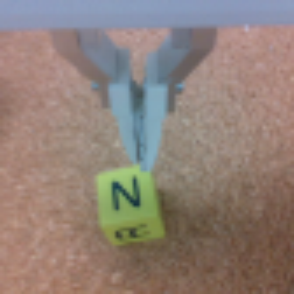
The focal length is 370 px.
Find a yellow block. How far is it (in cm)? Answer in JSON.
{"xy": [127, 211], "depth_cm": 20.5}
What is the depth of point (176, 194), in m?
0.242
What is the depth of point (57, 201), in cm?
25.2
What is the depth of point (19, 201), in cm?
25.8
